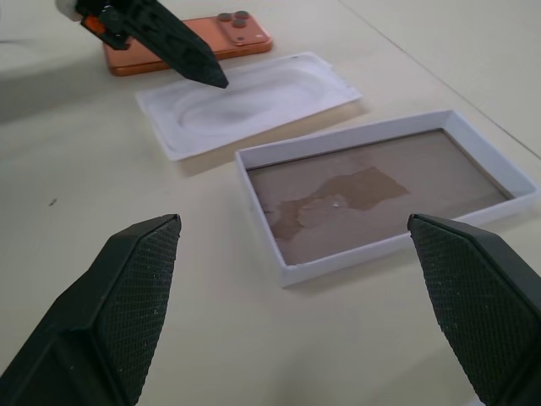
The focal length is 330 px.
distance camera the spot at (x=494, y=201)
23.4 centimeters
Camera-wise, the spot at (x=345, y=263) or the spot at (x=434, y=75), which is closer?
the spot at (x=345, y=263)
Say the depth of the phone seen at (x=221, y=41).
33.2 centimeters
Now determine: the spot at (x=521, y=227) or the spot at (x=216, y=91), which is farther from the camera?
the spot at (x=216, y=91)
